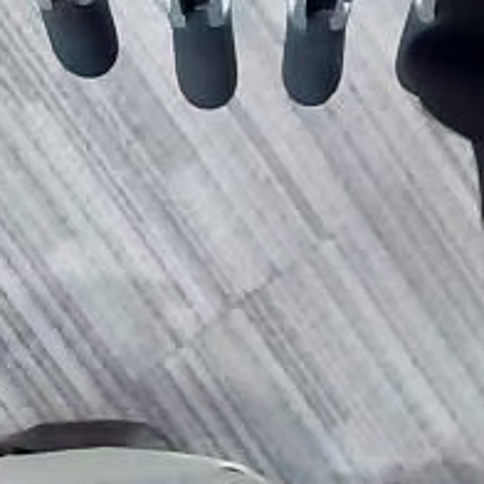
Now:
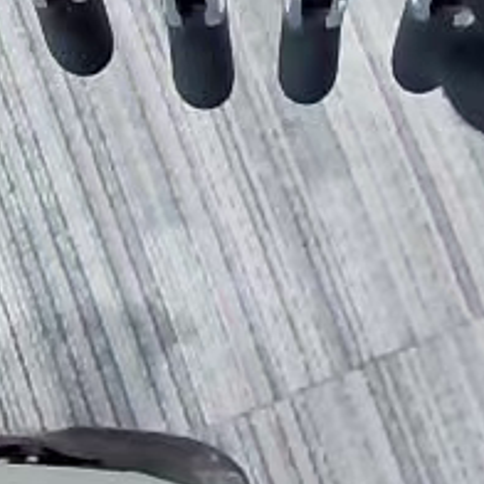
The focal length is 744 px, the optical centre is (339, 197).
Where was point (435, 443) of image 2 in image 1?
[308, 342]
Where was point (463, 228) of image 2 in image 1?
[299, 176]
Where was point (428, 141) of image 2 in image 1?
[256, 114]
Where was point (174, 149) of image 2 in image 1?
[48, 182]
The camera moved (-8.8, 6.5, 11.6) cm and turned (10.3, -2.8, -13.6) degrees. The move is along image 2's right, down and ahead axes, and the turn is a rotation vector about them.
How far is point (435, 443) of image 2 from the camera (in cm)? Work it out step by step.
Match in image 1: (308, 342)
Lens distortion: small
Corrected for the turn = (308, 342) rotated by (-10.3, 2.8, 13.6) degrees = (292, 478)
Disparity in x = 292 − 435 = -143 px
Pixels from centre = 292 − 339 = -47 px
Depth = (focal length × move right − pixels from centre × move ahead) / disparity = (744 × (-8.8) − (-47) × 11.6) / (-143) = (-6547.2 − (-545.2)) / (-143) = -6002 / (-143) = 42.0 cm
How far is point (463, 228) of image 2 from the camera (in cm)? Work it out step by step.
Match in image 1: (299, 176)
Lens distortion: small
Corrected for the turn = (299, 176) rotated by (-10.3, 2.8, 13.6) degrees = (325, 305)
Disparity in x = 325 − 463 = -138 px
Pixels from centre = 325 − 339 = -14 px
Depth = (focal length × move right − pixels from centre × move ahead) / disparity = (744 × (-8.8) − (-14) × 11.6) / (-138) = (-6547.2 − (-162.4)) / (-138) = -6384.8 / (-138) = 46.3 cm
